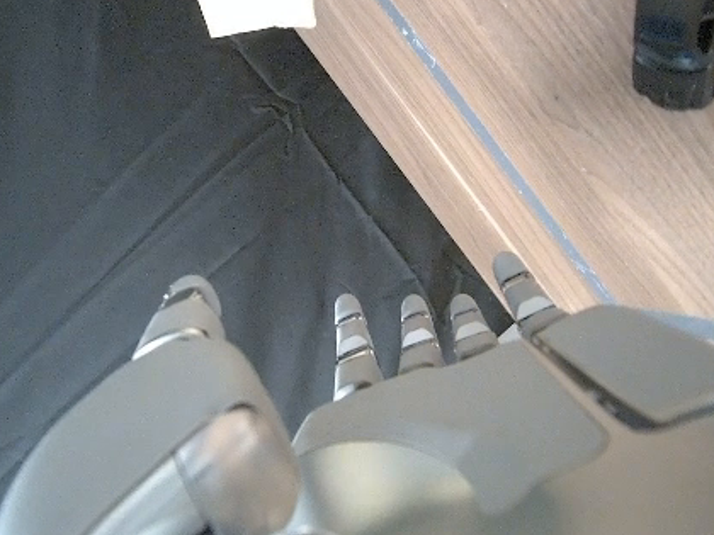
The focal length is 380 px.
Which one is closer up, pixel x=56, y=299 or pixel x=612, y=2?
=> Pixel x=612, y=2
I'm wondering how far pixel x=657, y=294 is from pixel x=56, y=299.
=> ~71.7 cm
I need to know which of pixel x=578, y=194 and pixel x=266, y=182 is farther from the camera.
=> Pixel x=266, y=182
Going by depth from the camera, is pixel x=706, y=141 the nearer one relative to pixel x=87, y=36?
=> Yes
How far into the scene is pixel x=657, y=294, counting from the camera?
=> ~25.0 cm
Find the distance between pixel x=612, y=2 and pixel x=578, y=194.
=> ~11.9 cm
